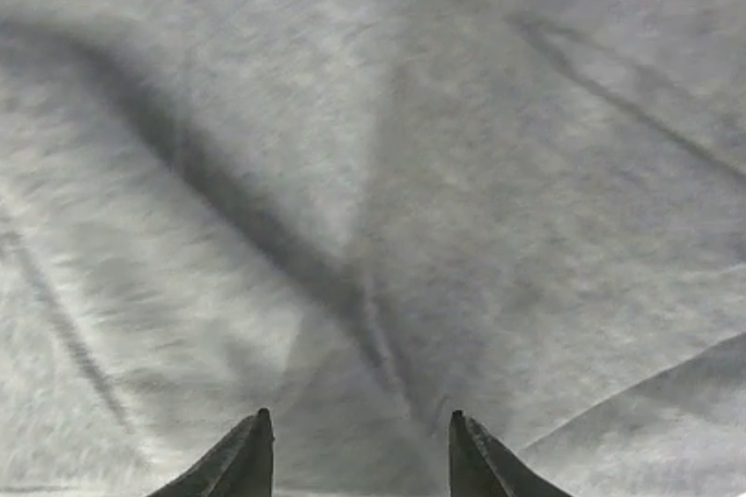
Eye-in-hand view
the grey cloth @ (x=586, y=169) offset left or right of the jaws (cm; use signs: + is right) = +4.7
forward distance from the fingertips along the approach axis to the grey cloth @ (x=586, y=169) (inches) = 1.6
